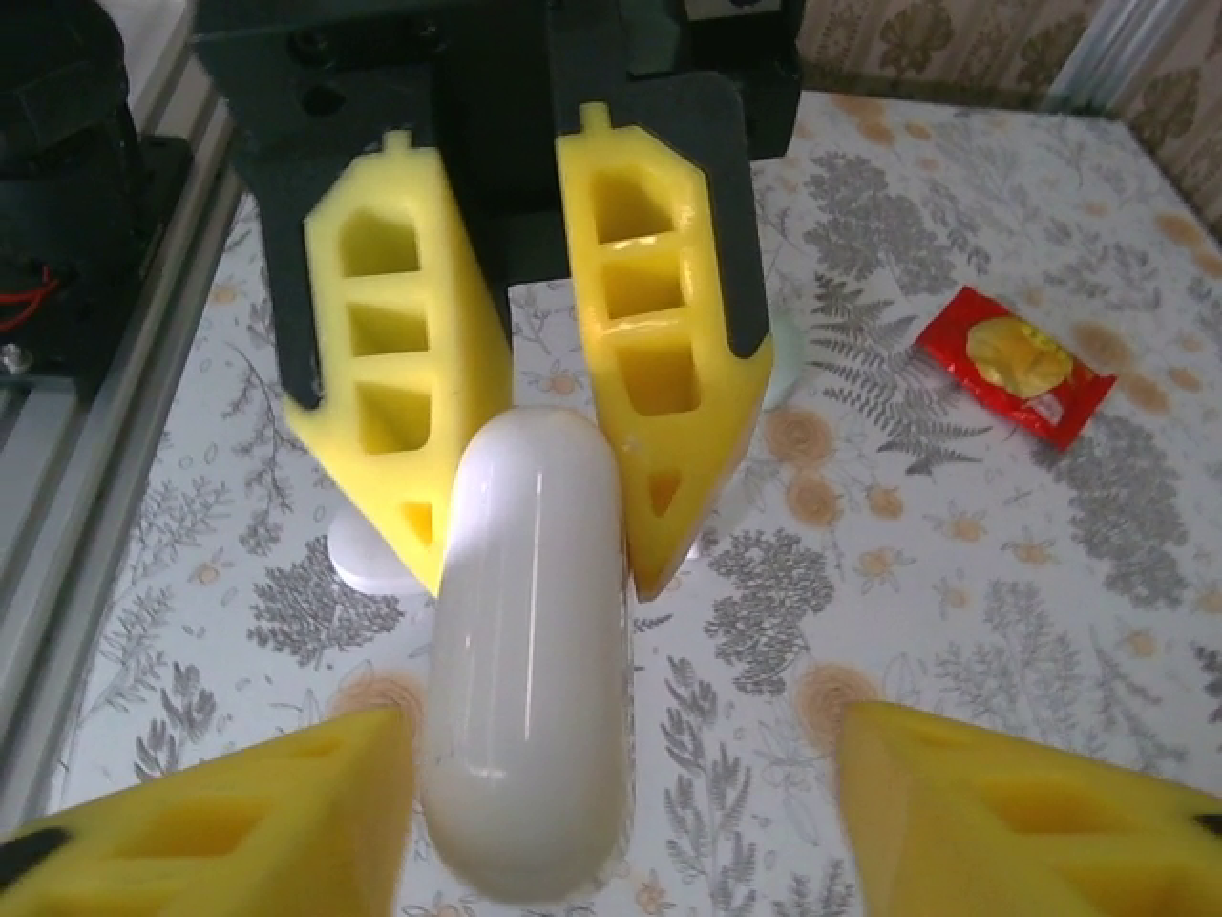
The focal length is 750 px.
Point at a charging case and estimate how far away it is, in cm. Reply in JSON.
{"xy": [526, 688], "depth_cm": 7.3}
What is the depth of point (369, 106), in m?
0.105
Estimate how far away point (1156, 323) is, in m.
0.503
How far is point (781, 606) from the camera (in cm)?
34.8
